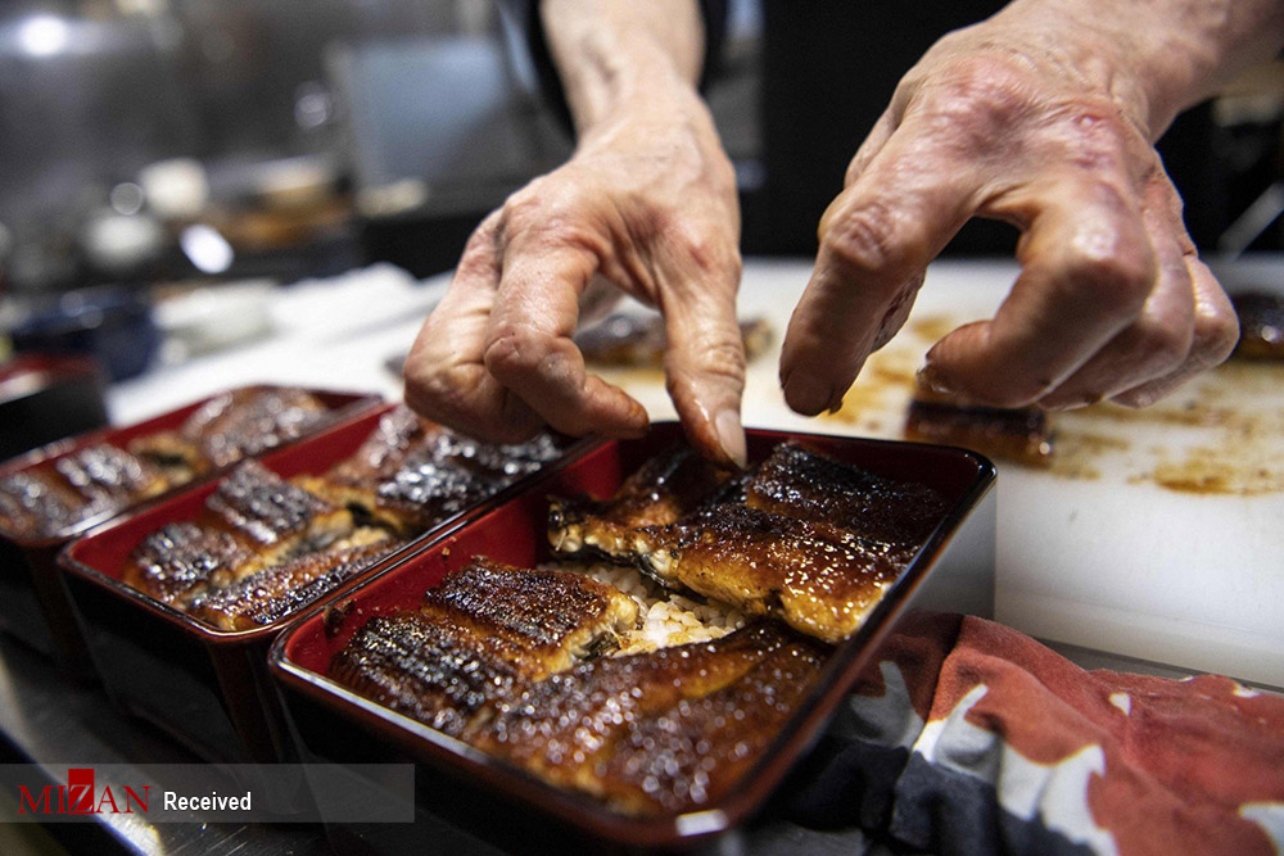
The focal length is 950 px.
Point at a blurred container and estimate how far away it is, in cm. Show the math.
Pixel: (94, 330)
Edges: (18, 324), (159, 335)
Size in the image = √((159 − 18)² + (335 − 324)²) = 141 px
Actual size ≈ 9.8 cm
Depth = focal length × actual size / size in the image = 950 × 9.8 / 141 = 66.0 cm
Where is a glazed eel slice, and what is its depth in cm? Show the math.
Pixel: (656, 718)
Edges: (469, 741), (821, 666)
Size in the image = √((821 − 469)² + (741 − 666)²) = 360 px
Actual size ≈ 7.9 cm
Depth = focal length × actual size / size in the image = 950 × 7.9 / 360 = 20.8 cm
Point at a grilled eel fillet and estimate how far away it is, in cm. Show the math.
Pixel: (762, 535)
Edges: (550, 520), (919, 543)
Size in the image = √((919 − 550)² + (543 − 520)²) = 370 px
Actual size ≈ 10.5 cm
Depth = focal length × actual size / size in the image = 950 × 10.5 / 370 = 27.0 cm
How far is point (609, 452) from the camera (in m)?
0.342
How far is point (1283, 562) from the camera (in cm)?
29.2
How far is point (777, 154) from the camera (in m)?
0.690
